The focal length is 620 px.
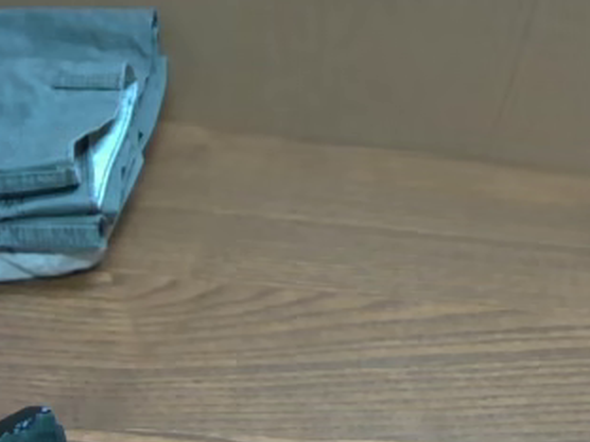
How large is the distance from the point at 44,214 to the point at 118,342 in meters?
0.081

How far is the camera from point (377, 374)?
34.0 cm

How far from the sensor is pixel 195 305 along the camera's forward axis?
14.81 inches

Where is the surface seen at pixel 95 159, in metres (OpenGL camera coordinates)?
(-0.120, 0.037, -0.389)

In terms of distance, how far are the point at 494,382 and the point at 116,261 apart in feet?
0.806

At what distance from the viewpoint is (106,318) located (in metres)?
0.359

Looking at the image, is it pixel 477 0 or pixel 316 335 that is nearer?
pixel 316 335

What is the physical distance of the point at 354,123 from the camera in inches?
23.67

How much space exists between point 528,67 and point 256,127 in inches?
10.55

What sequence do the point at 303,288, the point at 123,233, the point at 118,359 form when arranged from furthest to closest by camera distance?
1. the point at 123,233
2. the point at 303,288
3. the point at 118,359

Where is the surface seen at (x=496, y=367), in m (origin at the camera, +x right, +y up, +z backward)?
(0.120, -0.087, -0.355)

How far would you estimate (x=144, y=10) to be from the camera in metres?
0.532

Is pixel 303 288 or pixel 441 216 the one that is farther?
pixel 441 216

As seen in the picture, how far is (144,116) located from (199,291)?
168 millimetres

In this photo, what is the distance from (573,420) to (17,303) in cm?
31.8

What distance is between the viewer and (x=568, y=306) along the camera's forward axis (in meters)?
0.414

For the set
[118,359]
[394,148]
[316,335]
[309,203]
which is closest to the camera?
[118,359]

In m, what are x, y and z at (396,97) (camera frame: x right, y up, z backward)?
(0.098, 0.119, -0.586)

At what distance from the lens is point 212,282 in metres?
0.398

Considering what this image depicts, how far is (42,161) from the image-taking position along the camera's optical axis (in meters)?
0.343

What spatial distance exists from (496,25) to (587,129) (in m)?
0.151

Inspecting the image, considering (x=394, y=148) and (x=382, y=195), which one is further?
(x=394, y=148)

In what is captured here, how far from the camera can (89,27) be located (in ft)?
1.727
